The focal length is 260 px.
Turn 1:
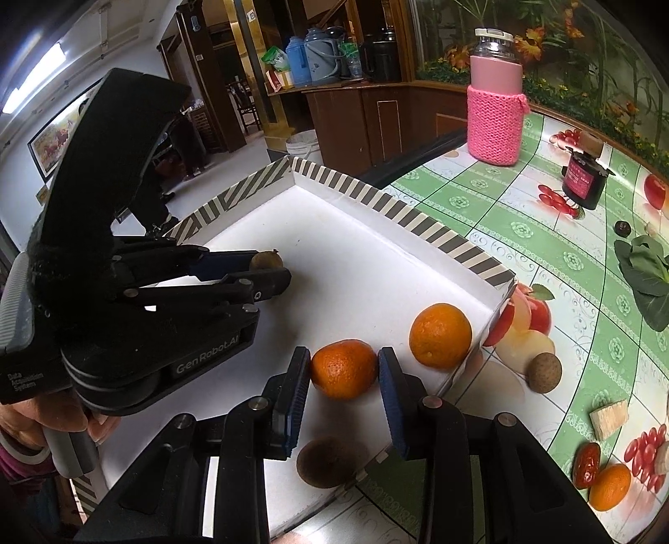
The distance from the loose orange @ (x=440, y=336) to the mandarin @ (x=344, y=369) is 4.8 centimeters.
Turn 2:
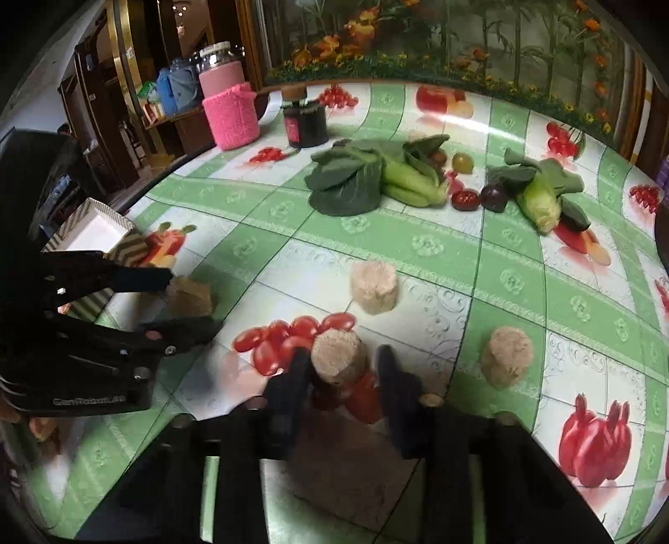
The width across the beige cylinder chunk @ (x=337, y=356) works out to 2.8 centimeters.
